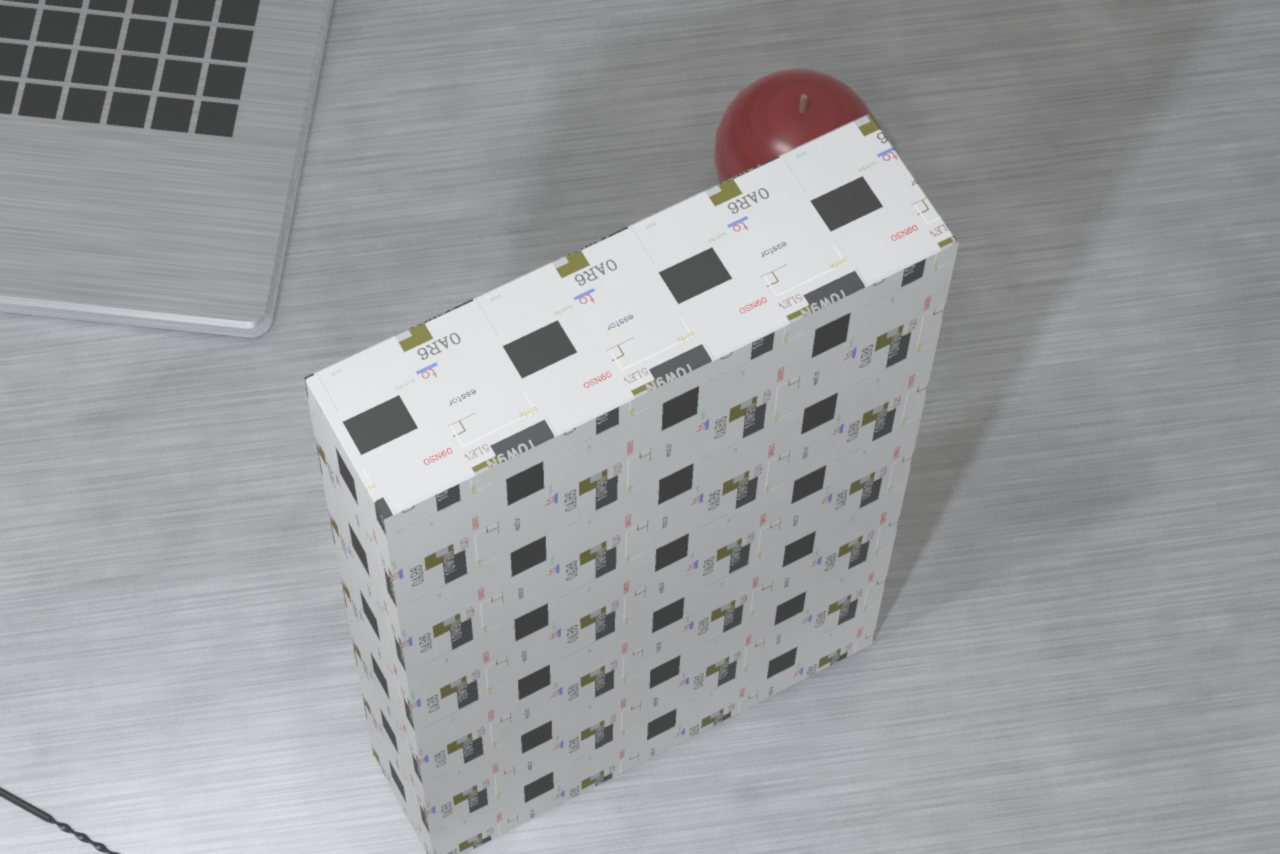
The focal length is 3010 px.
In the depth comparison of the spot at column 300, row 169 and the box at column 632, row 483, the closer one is the box at column 632, row 483.
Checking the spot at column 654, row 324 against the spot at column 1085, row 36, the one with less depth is the spot at column 654, row 324.
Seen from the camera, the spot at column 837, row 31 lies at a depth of 1.3 meters.
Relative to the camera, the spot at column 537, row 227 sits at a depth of 1.3 meters.
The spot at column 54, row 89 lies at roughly 1.3 meters from the camera.
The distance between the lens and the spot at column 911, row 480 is 1.2 meters.
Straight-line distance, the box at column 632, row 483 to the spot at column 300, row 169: 0.4 meters.
